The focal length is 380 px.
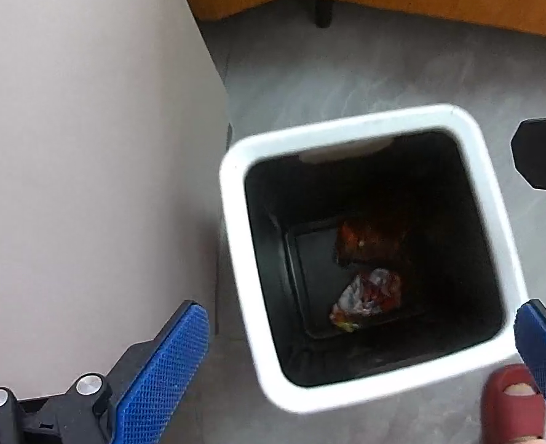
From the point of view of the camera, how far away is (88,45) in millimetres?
187

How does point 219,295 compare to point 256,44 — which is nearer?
point 219,295

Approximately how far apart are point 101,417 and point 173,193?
295 mm

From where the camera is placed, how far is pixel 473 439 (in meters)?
0.464

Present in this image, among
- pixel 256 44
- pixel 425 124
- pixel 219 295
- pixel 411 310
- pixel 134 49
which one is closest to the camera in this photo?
pixel 134 49

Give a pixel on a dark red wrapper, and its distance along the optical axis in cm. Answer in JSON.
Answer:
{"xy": [369, 238], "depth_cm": 51.2}

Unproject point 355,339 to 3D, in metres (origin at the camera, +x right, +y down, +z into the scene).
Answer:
(0.105, 0.156, 0.479)

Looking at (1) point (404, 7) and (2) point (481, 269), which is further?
(1) point (404, 7)

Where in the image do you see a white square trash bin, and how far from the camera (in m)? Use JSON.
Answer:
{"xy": [246, 260], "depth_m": 0.272}

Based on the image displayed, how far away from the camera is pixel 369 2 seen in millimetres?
486

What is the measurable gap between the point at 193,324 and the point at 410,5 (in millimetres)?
552

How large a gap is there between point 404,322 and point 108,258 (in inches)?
15.29

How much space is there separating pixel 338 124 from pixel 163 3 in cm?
18.1

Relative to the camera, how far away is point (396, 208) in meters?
0.502

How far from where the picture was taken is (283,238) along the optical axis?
0.548m

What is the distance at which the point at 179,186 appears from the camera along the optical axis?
0.364 metres

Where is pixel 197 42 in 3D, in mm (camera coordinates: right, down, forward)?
(-88, -186, 367)

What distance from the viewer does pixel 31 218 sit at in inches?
6.25

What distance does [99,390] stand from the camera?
73 mm
